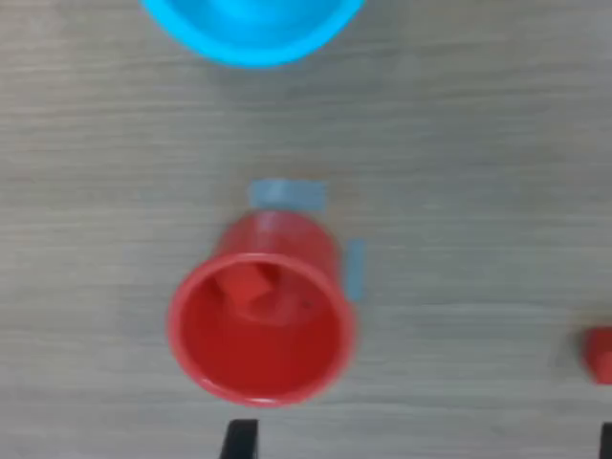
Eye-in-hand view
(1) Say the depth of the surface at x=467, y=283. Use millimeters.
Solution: Its depth is about 358 millimeters.
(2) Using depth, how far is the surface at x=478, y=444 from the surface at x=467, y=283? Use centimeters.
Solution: 13.3 centimeters or so.
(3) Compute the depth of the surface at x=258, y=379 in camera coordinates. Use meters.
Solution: It's about 0.326 meters away.
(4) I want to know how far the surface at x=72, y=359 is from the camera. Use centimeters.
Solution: Approximately 40.2 centimeters.
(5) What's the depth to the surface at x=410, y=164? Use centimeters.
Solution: Approximately 32.6 centimeters.
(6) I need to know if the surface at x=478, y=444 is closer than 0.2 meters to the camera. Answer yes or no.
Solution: no
